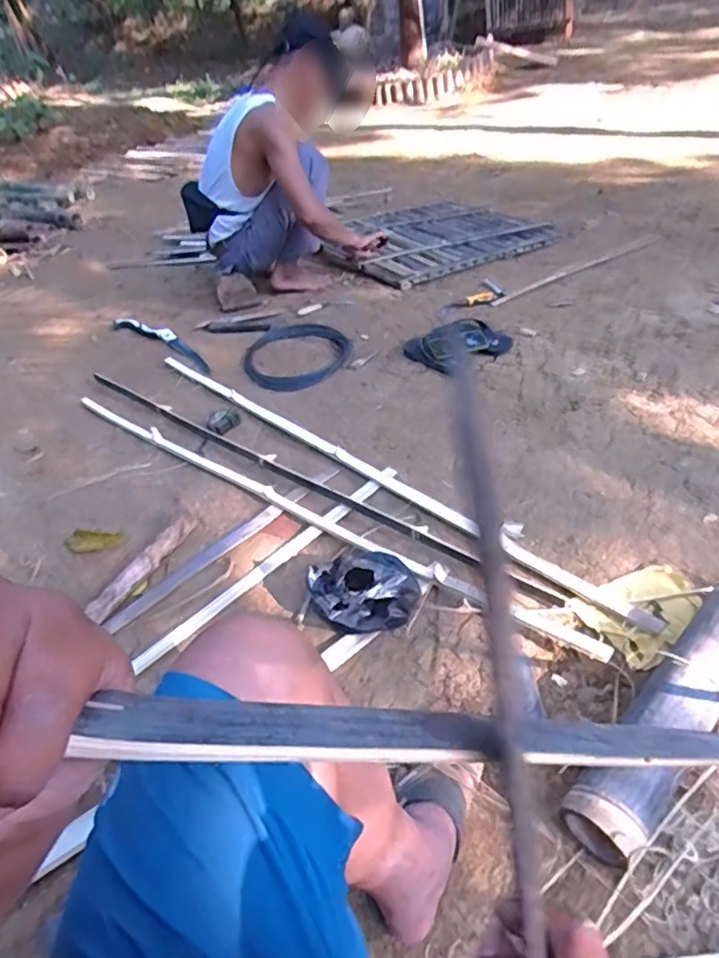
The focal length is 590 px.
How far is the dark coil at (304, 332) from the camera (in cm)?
181.3
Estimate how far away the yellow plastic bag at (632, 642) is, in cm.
97.3
